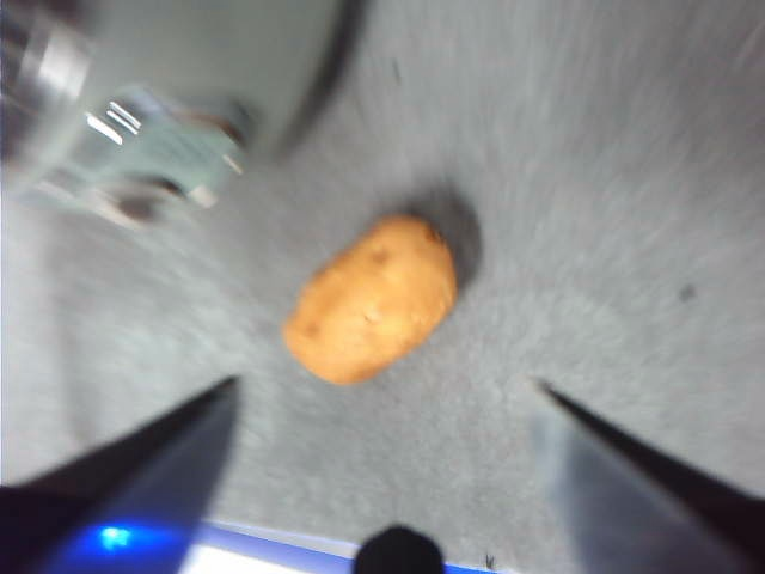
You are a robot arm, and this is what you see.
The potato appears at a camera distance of 0.23 m.
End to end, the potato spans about 0.09 m.
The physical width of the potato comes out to 0.05 m.
